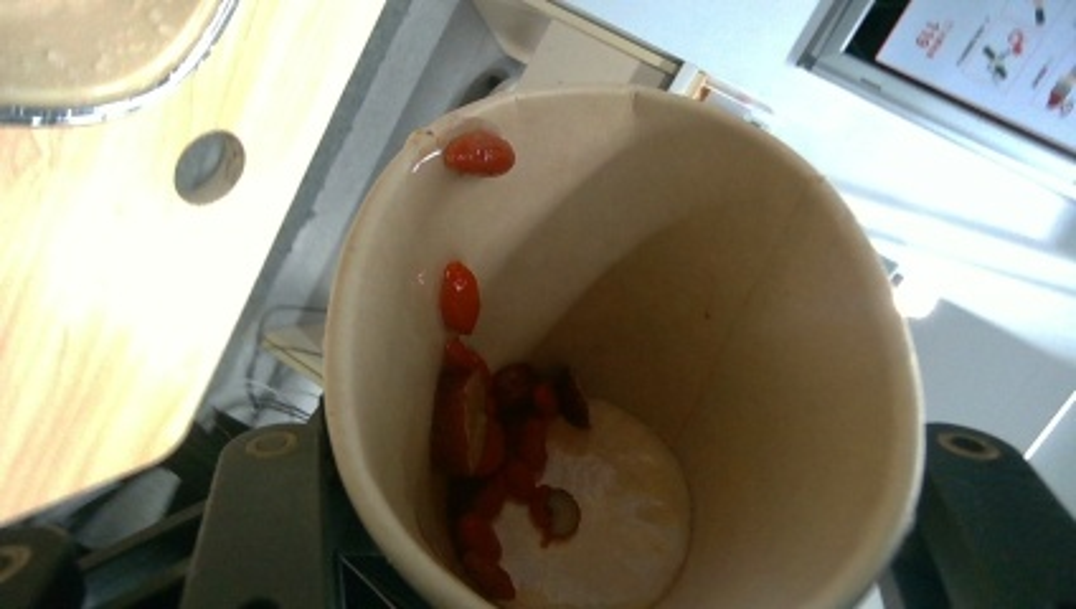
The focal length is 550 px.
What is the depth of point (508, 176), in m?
0.098
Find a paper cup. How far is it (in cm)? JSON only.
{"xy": [663, 247], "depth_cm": 11.6}
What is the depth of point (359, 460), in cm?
6.3
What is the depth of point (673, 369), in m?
0.137
